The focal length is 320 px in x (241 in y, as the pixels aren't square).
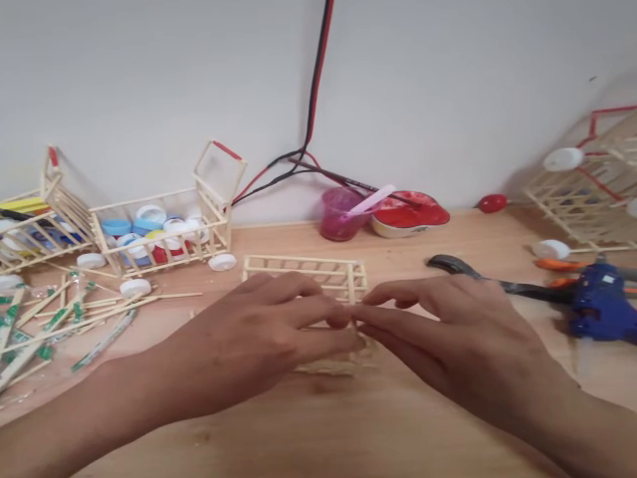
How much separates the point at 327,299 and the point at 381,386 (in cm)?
15.4

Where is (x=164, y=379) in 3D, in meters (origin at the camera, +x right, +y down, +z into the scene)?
(-0.077, 0.096, 0.139)

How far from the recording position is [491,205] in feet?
1.74

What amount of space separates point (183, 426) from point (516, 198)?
54.2cm

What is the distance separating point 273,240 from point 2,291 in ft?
1.11

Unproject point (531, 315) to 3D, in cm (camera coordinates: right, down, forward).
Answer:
(20.7, 10.7, 38.4)

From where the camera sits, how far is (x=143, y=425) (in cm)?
13.1

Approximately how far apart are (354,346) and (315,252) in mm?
229

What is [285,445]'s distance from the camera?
0.22m

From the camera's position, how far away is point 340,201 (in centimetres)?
44.0

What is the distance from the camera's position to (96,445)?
120 millimetres

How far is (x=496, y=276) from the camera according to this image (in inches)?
17.08

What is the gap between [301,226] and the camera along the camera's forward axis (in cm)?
45.1

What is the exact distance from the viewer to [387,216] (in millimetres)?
478

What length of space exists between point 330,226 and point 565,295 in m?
0.25

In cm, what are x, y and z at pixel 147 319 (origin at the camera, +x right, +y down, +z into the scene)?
(-17.8, 11.2, 29.2)

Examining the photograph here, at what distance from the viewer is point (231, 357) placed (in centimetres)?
14.6
